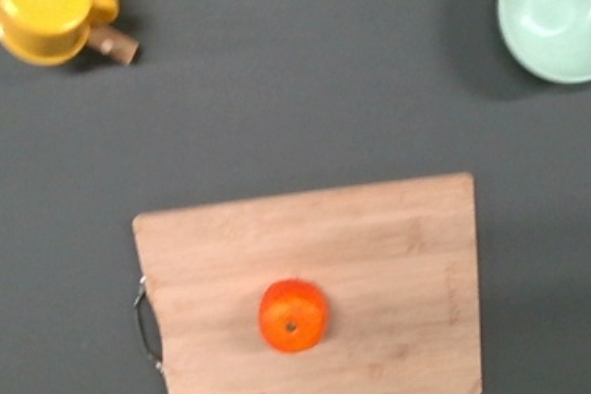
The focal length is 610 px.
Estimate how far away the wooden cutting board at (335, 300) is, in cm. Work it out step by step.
Physical size ~ 32.9 cm
Edge pixels: (156, 322), (477, 284)
Size in the image = sqrt((477 - 156)**2 + (322 - 284)**2) = 323 px
Depth = focal length * physical size / size in the image = 610 * 32.9 / 323 = 62.1 cm
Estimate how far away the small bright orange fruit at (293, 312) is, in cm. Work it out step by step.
Physical size ~ 7.0 cm
Edge pixels: (293, 279), (293, 352)
Size in the image = 352 - 279 = 73 px
Depth = focal length * physical size / size in the image = 610 * 7.0 / 73 = 58.5 cm
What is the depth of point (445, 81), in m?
0.573
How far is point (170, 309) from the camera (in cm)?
62.5
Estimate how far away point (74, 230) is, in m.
0.613
